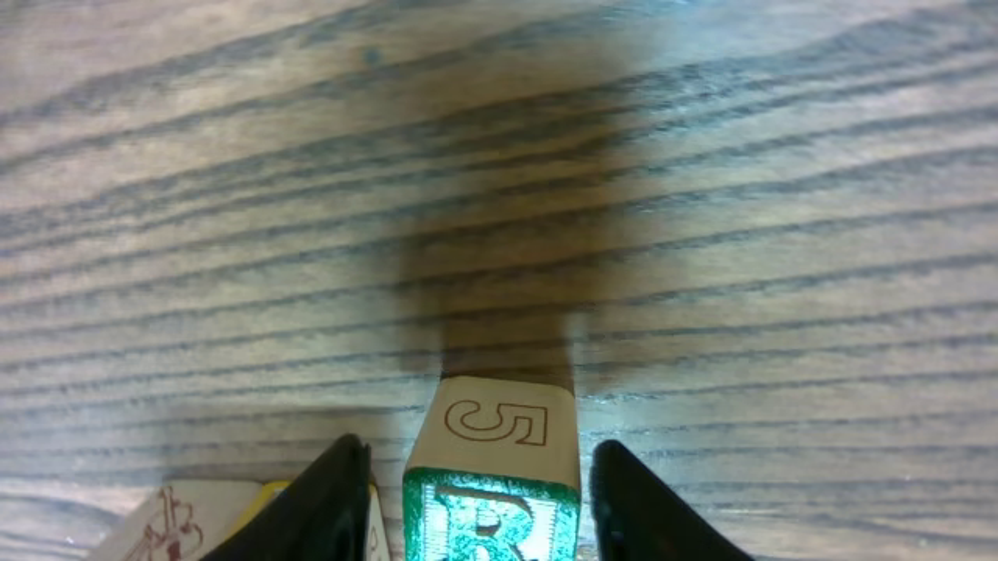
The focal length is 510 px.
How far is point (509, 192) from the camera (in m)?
0.098
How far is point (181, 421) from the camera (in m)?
0.125
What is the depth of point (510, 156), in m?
0.096
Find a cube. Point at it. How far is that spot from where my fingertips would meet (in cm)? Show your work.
Where the fingertips would meet: pixel (493, 463), depth ≈ 9.5 cm
Cube: pixel (490, 485), depth ≈ 8.5 cm
Ahead = object depth - fingertip depth = 8.5 - 9.5 = -1.0 cm
Right of the fingertips ≈ 0.0 cm
Down from the fingertips ≈ 0.0 cm
Straight-line distance = √(ahead² + right² + down²) = √((-1.0)² + 0.0² + 0.0²) = 1.0 cm
